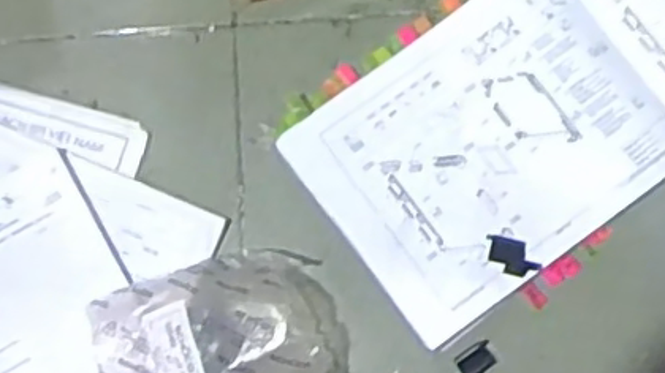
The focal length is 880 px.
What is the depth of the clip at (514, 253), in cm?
70.1
